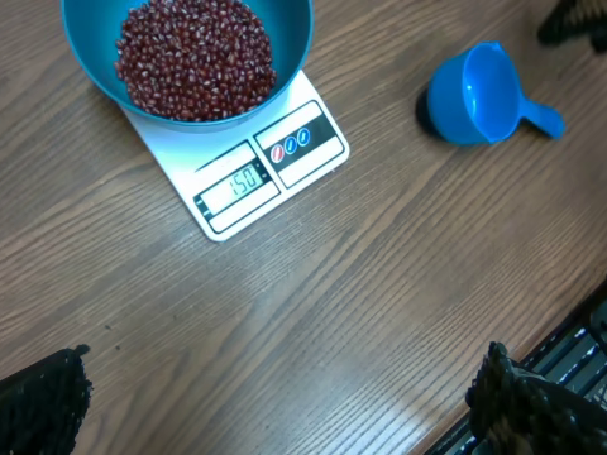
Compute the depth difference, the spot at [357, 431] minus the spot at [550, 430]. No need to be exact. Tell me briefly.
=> It's 29 centimetres deeper.
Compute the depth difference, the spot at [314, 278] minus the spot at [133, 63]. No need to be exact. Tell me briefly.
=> It's 6 centimetres deeper.
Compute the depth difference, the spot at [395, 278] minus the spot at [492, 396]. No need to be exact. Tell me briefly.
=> It's 30 centimetres deeper.
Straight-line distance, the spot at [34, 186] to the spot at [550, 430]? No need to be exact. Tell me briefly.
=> I'd say 38 centimetres.
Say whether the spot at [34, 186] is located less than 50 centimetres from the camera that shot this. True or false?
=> true
